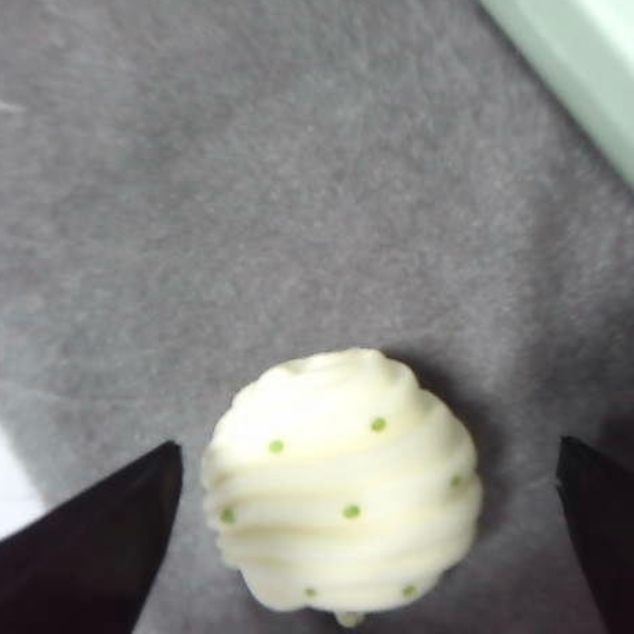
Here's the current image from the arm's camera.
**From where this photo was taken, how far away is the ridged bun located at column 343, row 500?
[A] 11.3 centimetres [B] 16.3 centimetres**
A

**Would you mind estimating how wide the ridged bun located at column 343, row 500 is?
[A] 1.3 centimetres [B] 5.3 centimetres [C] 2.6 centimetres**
B

